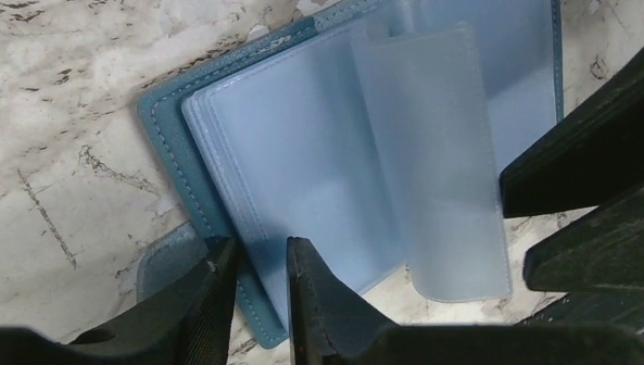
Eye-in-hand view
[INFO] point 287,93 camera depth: 0.142m
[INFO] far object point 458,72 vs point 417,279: point 417,279
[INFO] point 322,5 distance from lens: 0.144m
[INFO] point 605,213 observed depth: 0.106m
